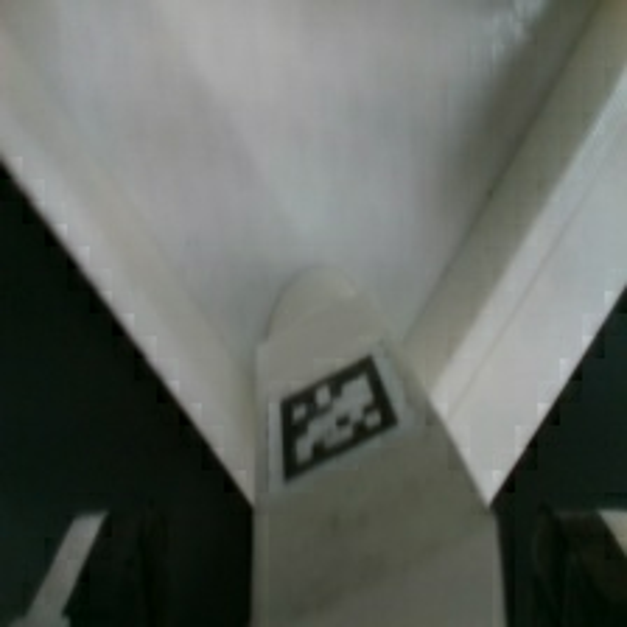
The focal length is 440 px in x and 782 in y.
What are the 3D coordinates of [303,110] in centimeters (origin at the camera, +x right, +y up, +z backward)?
(-0.4, 3.3, -13.1)

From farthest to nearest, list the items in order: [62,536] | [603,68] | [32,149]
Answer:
[62,536]
[603,68]
[32,149]

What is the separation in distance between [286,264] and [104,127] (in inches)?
2.19

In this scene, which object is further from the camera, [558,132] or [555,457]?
[555,457]

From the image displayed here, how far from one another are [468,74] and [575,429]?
83 millimetres

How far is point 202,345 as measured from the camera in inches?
4.82

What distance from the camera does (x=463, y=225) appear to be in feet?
0.46

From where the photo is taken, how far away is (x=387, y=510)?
62 millimetres

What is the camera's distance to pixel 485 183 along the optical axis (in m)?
0.14

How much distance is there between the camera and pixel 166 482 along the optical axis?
0.477 feet

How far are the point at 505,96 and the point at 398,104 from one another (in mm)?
33

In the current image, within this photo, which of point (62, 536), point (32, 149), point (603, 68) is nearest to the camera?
point (32, 149)

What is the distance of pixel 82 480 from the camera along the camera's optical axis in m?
0.14

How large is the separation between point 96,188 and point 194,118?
28mm

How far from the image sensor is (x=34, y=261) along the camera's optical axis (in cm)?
12.9

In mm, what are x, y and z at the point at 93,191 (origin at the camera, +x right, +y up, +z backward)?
(-56, 17, -112)

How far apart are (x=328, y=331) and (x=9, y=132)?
0.07 metres

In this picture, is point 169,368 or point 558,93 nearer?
point 169,368

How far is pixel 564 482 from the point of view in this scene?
0.16 metres

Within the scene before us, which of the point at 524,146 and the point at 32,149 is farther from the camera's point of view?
the point at 524,146

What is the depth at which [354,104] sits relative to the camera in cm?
13.2

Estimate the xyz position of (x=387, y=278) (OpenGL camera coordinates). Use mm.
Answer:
(22, 5, -141)

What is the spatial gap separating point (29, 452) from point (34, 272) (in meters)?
0.03
